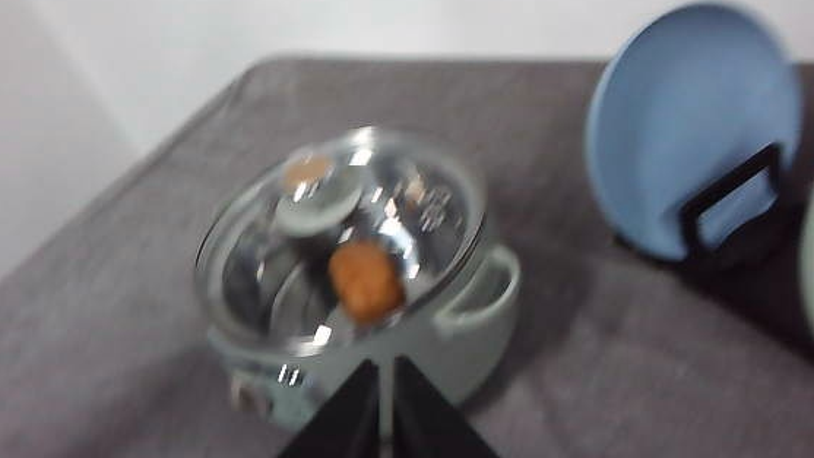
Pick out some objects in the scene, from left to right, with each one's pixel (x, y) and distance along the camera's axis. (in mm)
1. metal pot: [323, 387], 446 mm
2. blue plate: [702, 88], 532 mm

